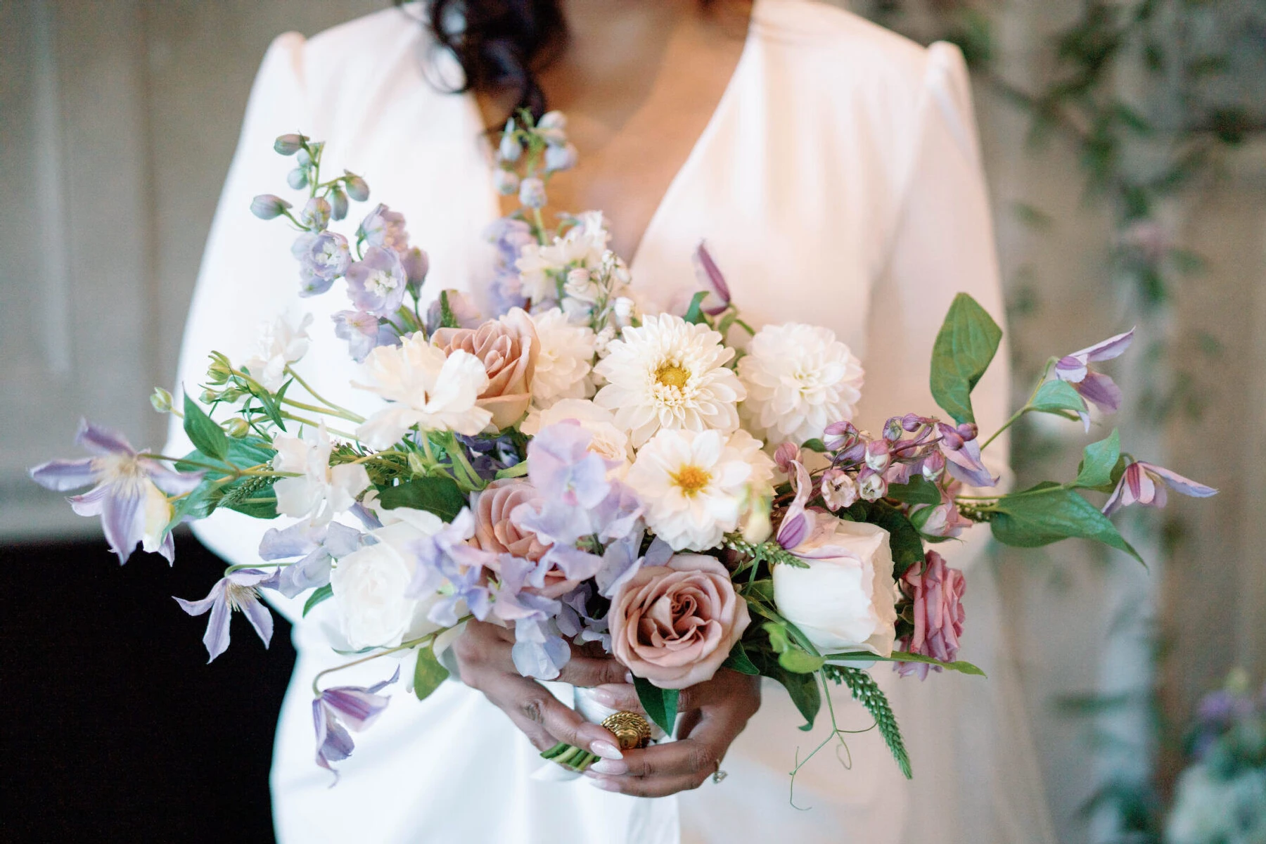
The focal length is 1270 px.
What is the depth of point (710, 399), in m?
0.594
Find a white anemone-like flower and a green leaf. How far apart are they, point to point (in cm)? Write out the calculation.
White anemone-like flower: pixel (669, 378), depth ≈ 59.3 cm
Green leaf: pixel (1052, 520), depth ≈ 62.9 cm
Gap in the image plane ≈ 20.3 cm
Depth gap = 62.9 - 59.3 = 3.6 cm
Straight-line distance = sqrt(gap in the image plane^2 + depth gap^2) = sqrt(20.3^2 + 3.6^2) = 20.6 cm
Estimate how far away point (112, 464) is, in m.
0.514
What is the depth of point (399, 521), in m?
0.566
